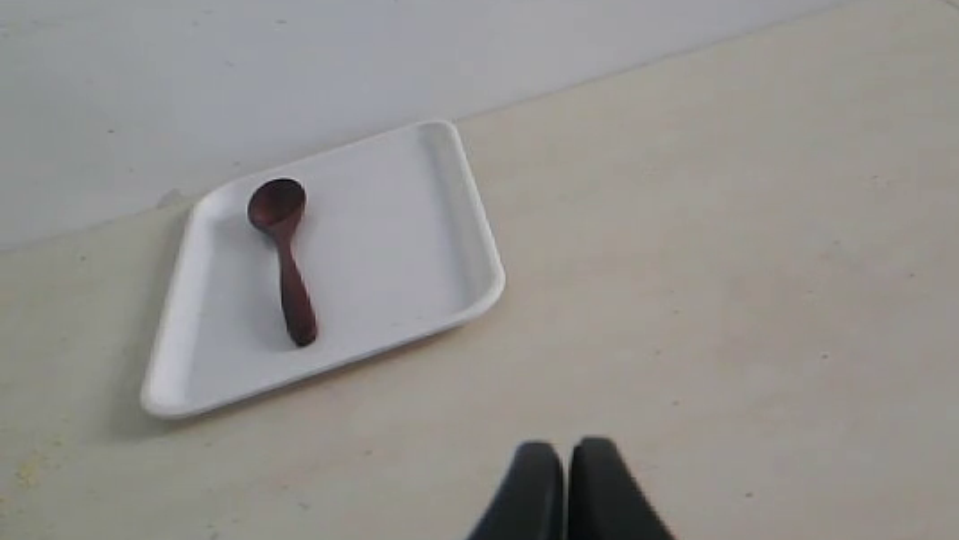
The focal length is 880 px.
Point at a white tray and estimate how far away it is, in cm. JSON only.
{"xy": [397, 252], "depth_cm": 53.7}
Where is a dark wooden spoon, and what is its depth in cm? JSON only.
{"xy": [276, 205], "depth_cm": 59.6}
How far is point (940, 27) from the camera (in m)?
0.62
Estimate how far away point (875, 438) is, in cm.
34.4
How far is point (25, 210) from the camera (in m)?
0.66
